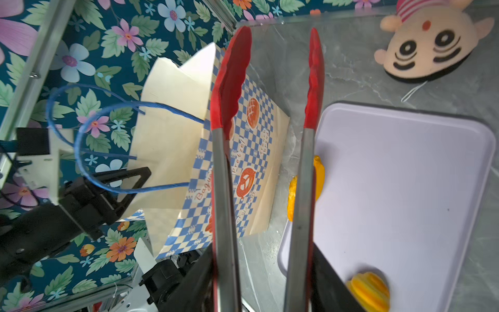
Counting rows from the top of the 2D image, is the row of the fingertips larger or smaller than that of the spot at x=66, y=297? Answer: Smaller.
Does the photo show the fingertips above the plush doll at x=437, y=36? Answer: No.
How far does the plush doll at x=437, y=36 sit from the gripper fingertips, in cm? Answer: 38 centimeters.
